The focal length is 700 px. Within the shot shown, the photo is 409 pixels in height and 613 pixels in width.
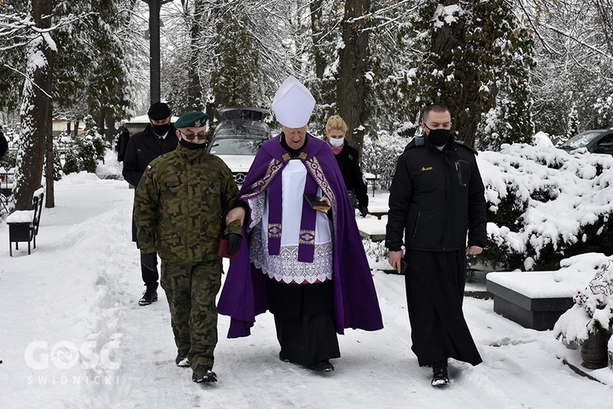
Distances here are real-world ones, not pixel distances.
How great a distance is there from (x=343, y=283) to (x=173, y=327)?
136 centimetres

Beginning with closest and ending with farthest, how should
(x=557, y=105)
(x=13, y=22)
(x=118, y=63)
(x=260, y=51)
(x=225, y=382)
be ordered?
(x=225, y=382)
(x=13, y=22)
(x=118, y=63)
(x=260, y=51)
(x=557, y=105)

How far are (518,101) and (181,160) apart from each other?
1954 centimetres

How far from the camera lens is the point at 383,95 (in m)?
21.9

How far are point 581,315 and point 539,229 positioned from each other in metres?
2.76

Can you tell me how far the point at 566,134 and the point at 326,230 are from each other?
3591 centimetres

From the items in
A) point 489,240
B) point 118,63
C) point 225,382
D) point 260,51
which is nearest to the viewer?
point 225,382

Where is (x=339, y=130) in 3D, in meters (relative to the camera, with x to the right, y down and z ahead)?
(0.34, -0.76, 7.20)

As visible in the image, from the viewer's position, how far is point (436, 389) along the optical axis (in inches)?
199

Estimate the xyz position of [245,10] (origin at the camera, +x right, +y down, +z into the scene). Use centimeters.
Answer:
(-189, -601, 2169)

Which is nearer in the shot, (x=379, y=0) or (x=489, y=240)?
(x=489, y=240)

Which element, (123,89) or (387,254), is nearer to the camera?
(387,254)

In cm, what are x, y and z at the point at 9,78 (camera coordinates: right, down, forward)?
(-665, -281, 1569)

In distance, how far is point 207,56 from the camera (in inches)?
1093

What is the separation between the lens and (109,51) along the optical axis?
17734 millimetres

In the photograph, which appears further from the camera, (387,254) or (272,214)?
(387,254)

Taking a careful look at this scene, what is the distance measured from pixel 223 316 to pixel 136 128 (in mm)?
43357

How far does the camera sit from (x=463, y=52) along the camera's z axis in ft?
31.1

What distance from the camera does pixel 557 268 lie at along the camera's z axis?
7.86 m

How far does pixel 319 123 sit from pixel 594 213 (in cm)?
1588

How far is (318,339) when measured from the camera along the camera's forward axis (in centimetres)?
539

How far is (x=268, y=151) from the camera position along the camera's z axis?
5.48 metres

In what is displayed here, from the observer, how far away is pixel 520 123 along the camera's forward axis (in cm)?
2331
